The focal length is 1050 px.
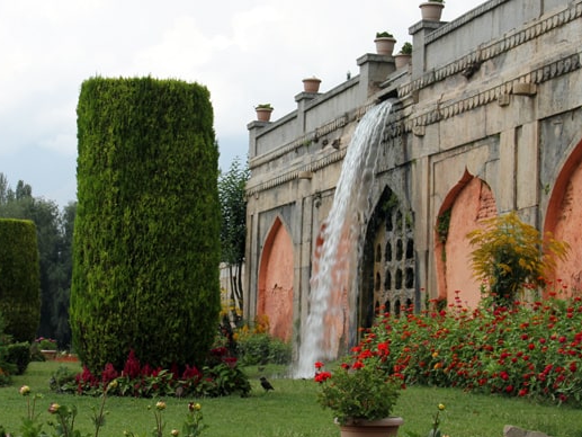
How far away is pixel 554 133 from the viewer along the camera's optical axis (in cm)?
1237

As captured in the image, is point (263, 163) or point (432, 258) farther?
point (263, 163)

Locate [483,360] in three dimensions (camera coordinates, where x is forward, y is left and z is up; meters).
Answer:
(10.84, -1.98, -1.46)

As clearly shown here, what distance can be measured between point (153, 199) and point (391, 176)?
7.13 m

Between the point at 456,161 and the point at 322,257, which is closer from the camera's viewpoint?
the point at 456,161

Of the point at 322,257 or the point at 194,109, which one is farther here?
the point at 322,257

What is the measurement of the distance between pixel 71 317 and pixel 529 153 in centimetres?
584

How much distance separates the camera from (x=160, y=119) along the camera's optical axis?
1053 cm

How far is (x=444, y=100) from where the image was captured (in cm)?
1507

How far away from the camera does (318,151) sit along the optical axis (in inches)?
808

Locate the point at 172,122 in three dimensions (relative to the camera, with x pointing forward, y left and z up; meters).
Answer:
(10.55, 1.18, 0.96)

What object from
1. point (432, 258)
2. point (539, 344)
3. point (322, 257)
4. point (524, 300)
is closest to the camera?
point (539, 344)

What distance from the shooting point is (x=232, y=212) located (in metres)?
26.9

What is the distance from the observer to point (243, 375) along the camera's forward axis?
420 inches

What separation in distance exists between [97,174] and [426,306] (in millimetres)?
6329

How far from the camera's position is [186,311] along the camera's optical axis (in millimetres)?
10301

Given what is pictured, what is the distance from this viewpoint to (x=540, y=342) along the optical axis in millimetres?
10264

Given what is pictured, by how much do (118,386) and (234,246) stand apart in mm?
16386

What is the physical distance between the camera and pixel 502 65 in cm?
1364

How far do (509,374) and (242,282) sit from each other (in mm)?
16201

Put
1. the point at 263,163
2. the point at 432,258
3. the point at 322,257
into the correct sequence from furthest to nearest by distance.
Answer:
the point at 263,163 > the point at 322,257 > the point at 432,258

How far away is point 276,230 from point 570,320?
13142 millimetres

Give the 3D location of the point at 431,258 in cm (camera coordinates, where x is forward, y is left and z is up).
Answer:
(1540, -205, -58)
